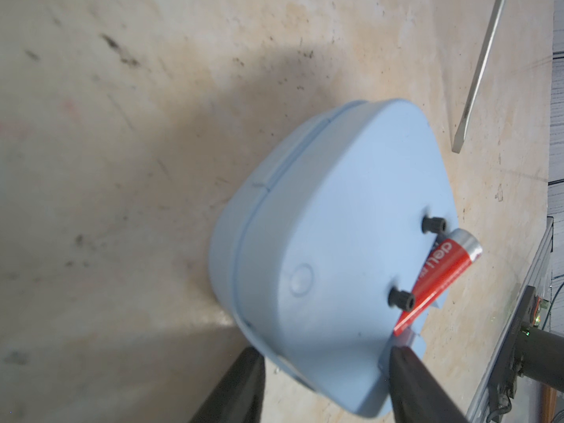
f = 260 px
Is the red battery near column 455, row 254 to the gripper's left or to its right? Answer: Looks like right.
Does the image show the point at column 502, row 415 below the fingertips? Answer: Yes.
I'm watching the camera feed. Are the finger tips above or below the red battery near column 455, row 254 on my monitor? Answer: The finger tips appear below the red battery near column 455, row 254 in the picture.
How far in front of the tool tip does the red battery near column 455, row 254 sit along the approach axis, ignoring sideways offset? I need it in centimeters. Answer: Approx. 2 centimeters.
